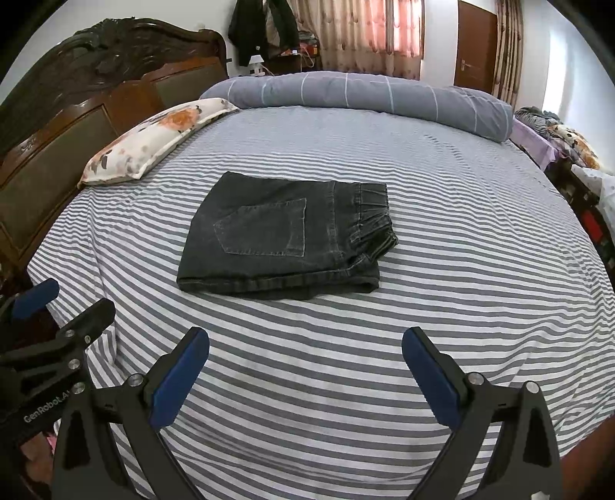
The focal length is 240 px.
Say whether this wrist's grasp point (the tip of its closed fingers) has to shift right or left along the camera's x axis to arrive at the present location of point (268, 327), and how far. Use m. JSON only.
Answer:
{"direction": "left", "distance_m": 0.046}

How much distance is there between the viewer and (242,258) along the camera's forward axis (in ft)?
1.03

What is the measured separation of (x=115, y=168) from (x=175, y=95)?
88.8 cm

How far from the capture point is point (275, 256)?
316 mm

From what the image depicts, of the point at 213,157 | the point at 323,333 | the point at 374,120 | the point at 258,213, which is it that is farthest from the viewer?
the point at 374,120

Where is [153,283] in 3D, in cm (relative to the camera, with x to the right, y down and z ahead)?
(-23.6, 3.5, 30.6)

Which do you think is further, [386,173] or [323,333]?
[386,173]

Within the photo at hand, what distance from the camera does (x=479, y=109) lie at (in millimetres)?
675

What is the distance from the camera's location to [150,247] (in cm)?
35.4

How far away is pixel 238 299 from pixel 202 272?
6.4 centimetres

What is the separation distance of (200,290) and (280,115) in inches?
31.36

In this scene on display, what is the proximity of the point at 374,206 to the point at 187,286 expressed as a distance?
0.29 metres

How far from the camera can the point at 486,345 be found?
0.22m

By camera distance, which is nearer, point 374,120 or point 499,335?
point 499,335

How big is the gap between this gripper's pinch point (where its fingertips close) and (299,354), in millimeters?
130

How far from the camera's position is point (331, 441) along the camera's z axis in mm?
182

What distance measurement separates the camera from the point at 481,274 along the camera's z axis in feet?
0.96

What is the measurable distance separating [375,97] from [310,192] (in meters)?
0.76

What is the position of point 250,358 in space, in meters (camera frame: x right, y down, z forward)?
(-0.063, 0.107, 0.239)

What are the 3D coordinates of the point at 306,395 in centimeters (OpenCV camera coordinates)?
(-0.1, 13.7, 21.4)

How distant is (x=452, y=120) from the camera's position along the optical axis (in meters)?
0.75

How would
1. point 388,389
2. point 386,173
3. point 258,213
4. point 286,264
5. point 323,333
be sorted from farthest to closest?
point 386,173, point 258,213, point 286,264, point 323,333, point 388,389

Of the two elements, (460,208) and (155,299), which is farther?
(460,208)

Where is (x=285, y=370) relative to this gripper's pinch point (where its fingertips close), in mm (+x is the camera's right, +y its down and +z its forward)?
(-25, 80, 101)

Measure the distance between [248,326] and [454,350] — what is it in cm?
24.8

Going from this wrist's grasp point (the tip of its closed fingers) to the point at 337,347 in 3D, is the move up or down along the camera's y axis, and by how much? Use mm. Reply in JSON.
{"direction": "down", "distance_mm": 58}

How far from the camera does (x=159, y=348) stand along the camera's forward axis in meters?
0.25
